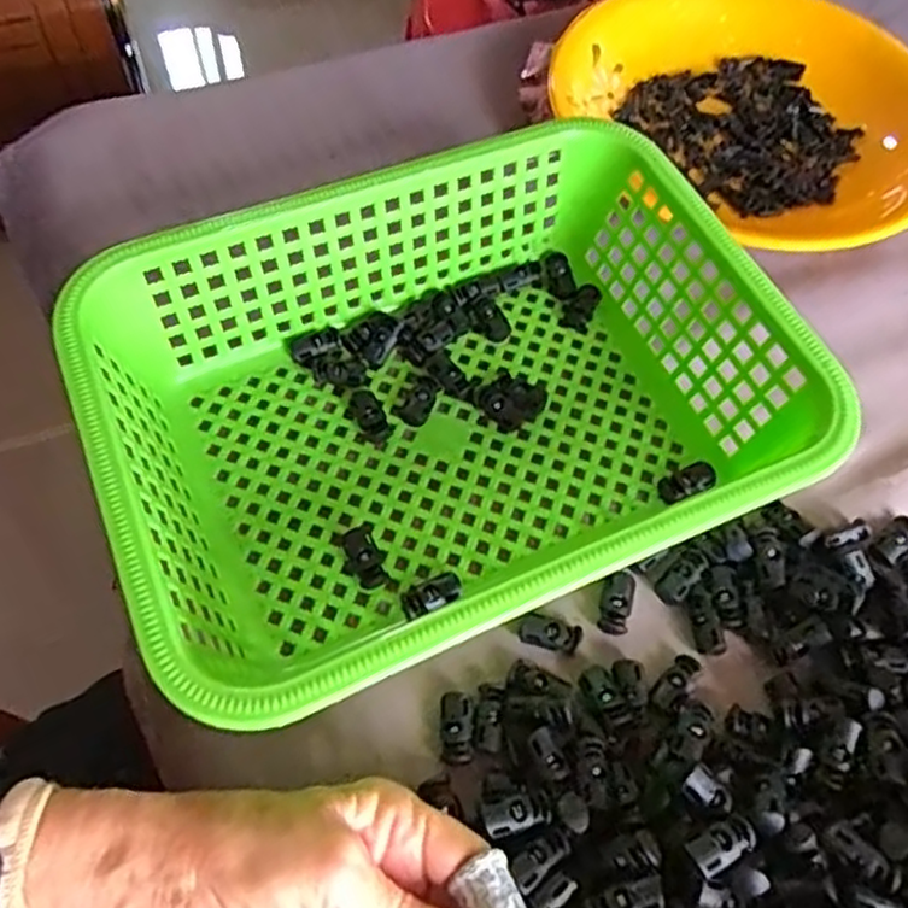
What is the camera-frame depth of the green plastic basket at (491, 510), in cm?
37.6
